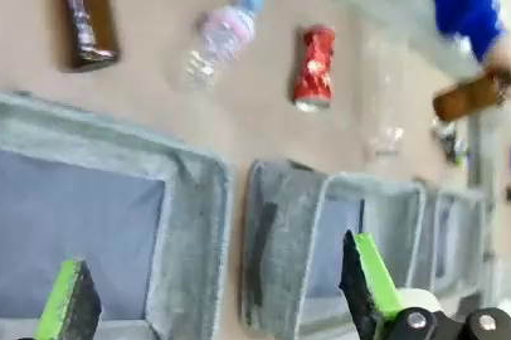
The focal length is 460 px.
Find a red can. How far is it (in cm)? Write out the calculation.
Location: (314, 64)
Opposite edges: (312, 111), (316, 27)
Size in the image = √((316 − 312)² + (111 − 27)²) = 84 px
Physical size ≈ 12.4 cm
Distance from the camera = focal length × physical size / size in the image = 460 × 12.4 / 84 = 67.9 cm
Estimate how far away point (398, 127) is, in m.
0.823
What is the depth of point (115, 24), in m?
0.439
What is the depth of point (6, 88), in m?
0.411
